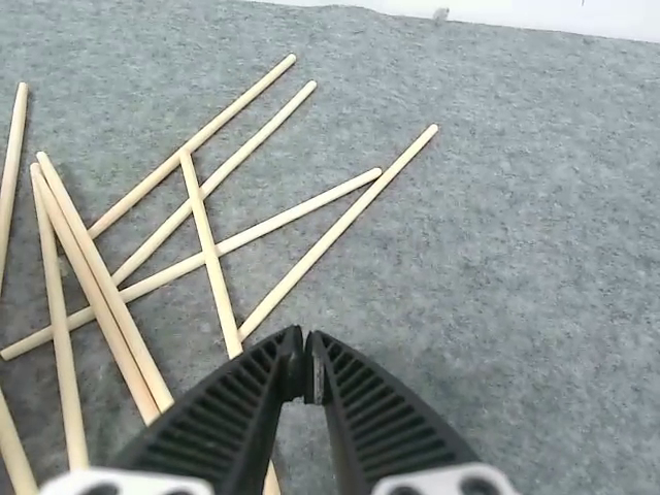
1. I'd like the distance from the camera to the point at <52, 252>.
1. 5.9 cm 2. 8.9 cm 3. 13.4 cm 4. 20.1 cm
4. 20.1 cm
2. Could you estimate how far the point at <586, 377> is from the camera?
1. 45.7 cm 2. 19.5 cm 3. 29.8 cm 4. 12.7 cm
2. 19.5 cm
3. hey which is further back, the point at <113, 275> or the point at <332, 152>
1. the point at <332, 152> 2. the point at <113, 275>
1. the point at <332, 152>
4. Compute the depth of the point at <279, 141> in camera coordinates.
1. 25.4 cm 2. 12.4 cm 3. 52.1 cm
1. 25.4 cm
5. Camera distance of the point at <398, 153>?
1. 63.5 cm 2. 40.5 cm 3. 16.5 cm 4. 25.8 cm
4. 25.8 cm
